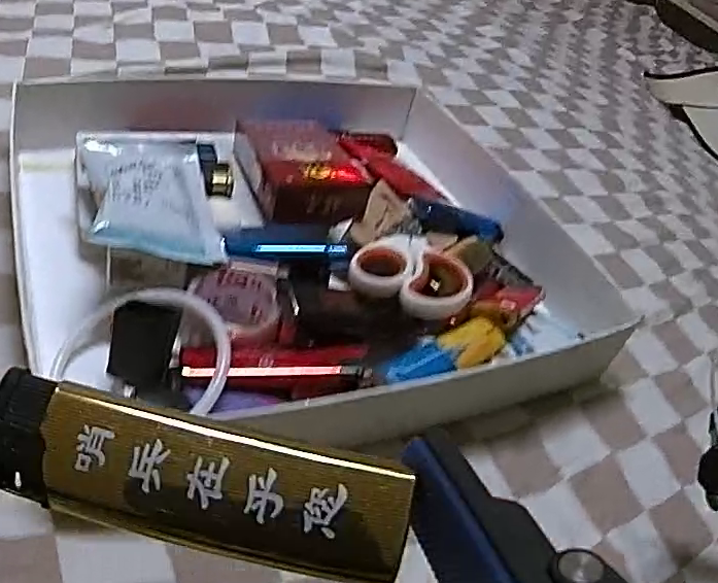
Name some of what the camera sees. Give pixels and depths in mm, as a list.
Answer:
- gold lighter (197, 493): 95 mm
- white shallow tray (403, 401): 257 mm

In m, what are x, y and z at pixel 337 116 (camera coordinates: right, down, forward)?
(-0.013, -0.133, 0.474)

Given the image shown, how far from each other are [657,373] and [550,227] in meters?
0.12

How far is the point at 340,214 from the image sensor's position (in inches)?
13.58

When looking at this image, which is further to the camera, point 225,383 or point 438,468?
point 225,383

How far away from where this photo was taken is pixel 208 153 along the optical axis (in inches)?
14.25

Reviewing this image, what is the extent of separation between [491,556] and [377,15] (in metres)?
0.78

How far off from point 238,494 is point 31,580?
141 millimetres

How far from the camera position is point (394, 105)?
1.622 ft

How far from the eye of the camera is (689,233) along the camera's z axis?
574 millimetres

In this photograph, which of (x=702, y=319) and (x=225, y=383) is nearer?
(x=225, y=383)

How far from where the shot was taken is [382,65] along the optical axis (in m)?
0.62

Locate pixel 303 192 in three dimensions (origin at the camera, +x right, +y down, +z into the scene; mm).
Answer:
(-28, -52, 327)

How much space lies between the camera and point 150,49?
0.51 metres

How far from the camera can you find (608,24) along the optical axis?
116.4cm

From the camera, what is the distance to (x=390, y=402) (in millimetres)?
252

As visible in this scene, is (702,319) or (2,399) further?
(702,319)

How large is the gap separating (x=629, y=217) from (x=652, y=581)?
0.37 m
